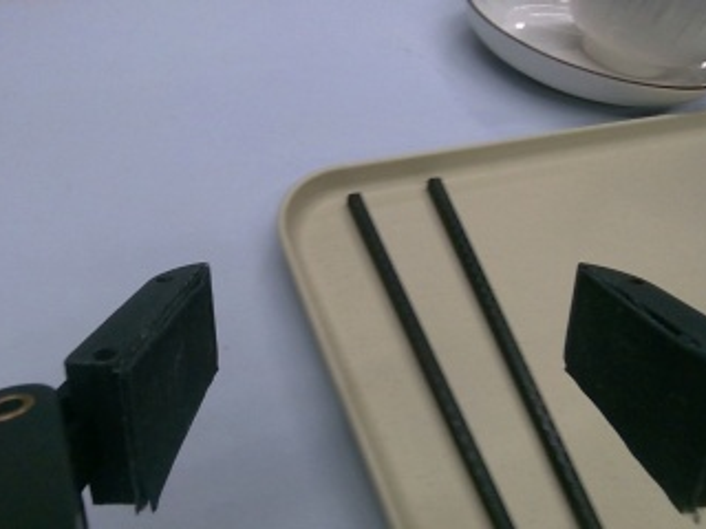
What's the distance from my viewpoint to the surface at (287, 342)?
6.4 inches
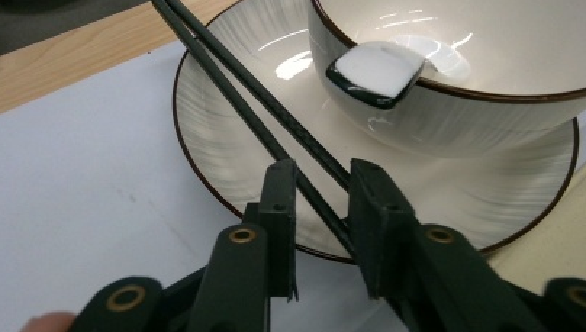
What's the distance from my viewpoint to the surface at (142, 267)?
5.2 inches
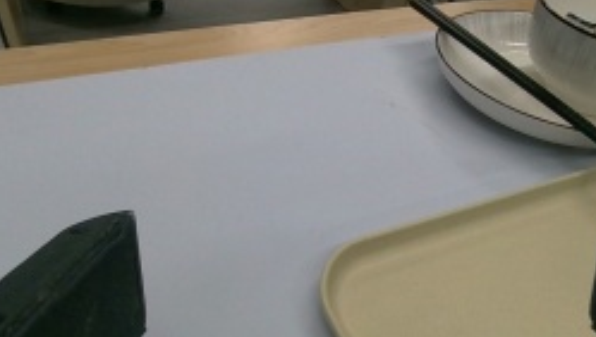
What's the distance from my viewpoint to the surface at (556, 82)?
13.8 inches
